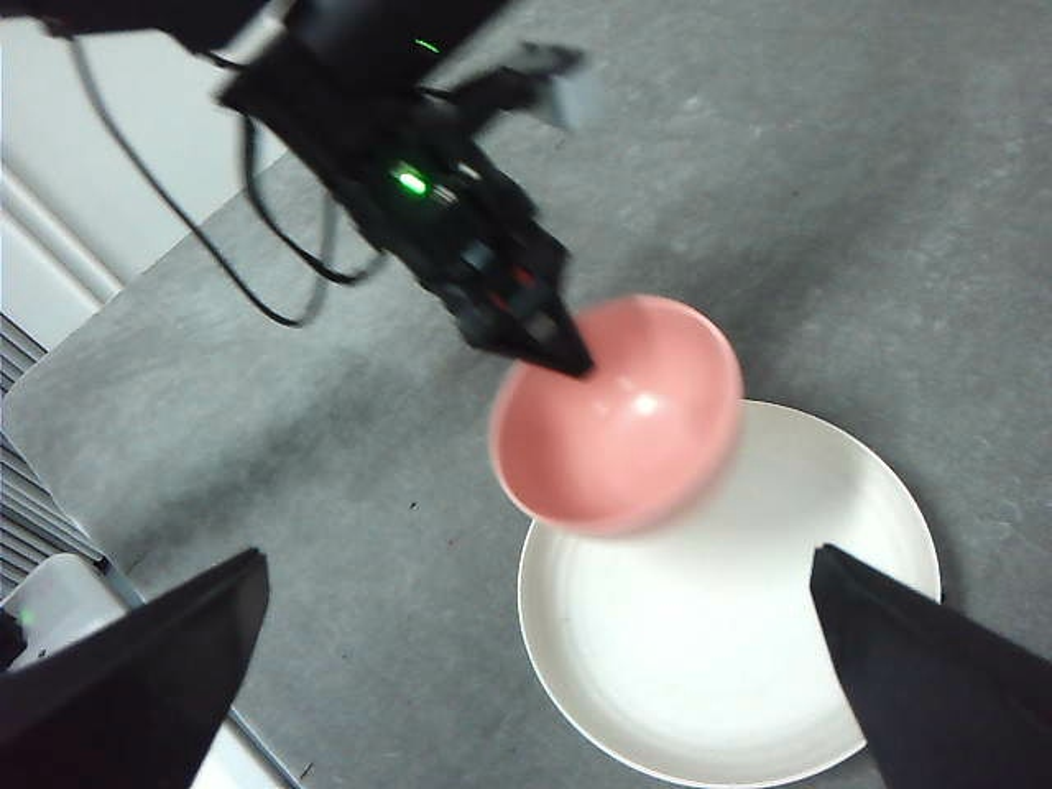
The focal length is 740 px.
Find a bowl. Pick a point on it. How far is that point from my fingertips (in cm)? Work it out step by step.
Where the fingertips would meet: at (544, 570), depth ≈ 12.3 cm
Bowl: at (617, 419), depth ≈ 38.3 cm
Forward = object depth - fingertip depth = 38.3 - 12.3 = 26.0 cm
Right of the fingertips ≈ 4.0 cm
Down from the fingertips ≈ -1.5 cm
Straight-line distance = sqrt(forward^2 + right^2 + down^2) = sqrt(26.0^2 + 4.0^2 + (-1.5)^2) = 26.3 cm
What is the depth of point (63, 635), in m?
0.503
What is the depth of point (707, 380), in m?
0.352
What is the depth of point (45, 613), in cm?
52.0
